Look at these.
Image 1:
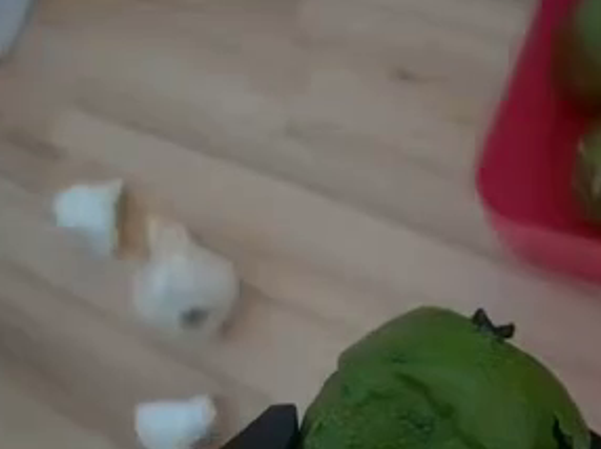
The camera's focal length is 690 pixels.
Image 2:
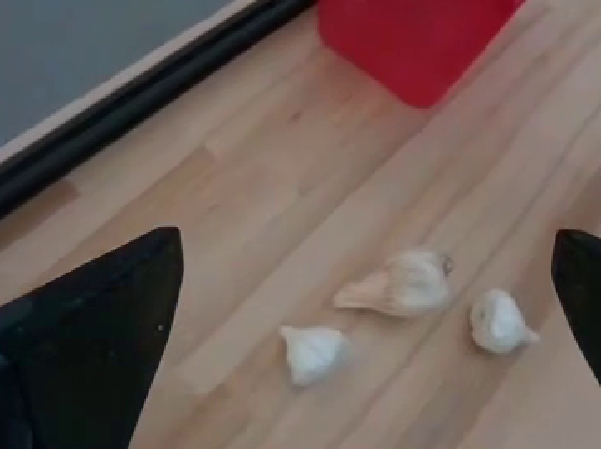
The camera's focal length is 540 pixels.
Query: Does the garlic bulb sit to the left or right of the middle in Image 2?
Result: Right.
